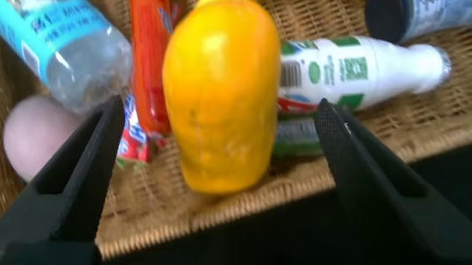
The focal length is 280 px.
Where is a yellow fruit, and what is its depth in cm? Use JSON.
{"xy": [222, 59], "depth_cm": 11.8}
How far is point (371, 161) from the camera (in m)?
0.090
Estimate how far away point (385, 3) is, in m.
0.197
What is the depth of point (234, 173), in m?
0.146
